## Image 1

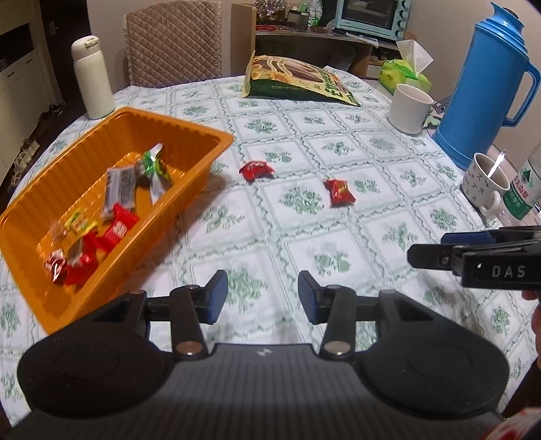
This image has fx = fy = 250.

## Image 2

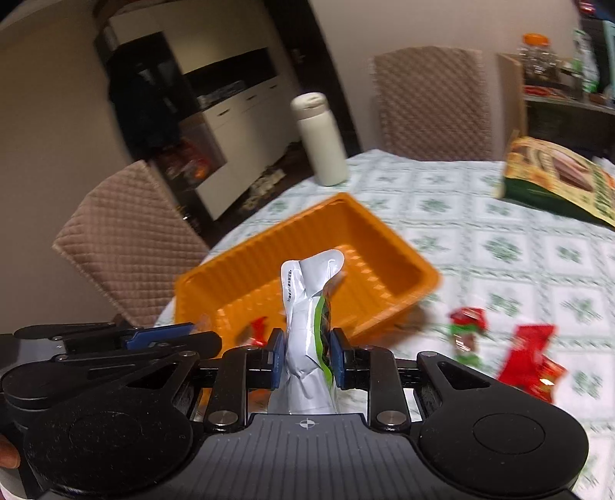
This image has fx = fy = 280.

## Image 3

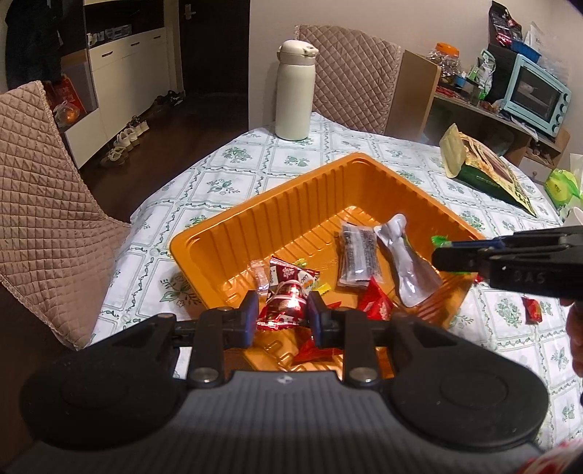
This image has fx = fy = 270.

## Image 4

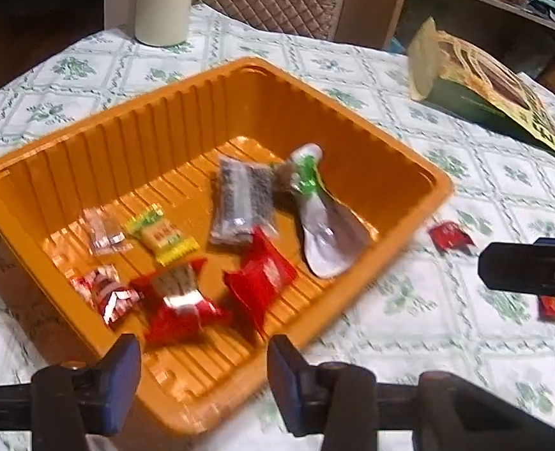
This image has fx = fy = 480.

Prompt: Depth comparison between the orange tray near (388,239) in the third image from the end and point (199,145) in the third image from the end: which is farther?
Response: Point (199,145) in the third image from the end is further.

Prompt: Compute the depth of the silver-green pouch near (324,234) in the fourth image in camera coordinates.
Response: The camera is 13.7 inches from the silver-green pouch near (324,234) in the fourth image.

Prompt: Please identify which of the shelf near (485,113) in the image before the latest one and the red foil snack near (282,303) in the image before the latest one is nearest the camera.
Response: The red foil snack is nearer the lens.

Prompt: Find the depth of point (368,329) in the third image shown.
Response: 3.3 inches.

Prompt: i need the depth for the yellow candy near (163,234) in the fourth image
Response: Its depth is about 12.5 inches.

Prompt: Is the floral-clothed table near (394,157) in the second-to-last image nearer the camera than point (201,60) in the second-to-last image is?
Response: Yes.

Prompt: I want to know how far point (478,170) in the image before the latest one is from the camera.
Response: 16.2 inches.

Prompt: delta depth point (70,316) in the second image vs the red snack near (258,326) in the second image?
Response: Just about 46.1 inches.

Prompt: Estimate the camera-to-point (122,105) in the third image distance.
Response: About 71.8 inches.

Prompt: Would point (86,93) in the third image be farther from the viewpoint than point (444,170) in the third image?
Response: Yes.

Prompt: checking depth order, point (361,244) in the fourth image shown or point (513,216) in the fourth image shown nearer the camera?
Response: I'd say point (361,244) in the fourth image shown.

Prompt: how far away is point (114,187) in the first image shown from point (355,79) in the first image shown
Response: Roughly 25.0 inches in a straight line.

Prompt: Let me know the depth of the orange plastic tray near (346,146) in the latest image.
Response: 14.9 inches.

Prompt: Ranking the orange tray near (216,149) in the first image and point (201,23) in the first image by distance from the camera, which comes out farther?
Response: Point (201,23) in the first image, by depth.

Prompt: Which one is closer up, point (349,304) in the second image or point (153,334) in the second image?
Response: Point (153,334) in the second image is closest.

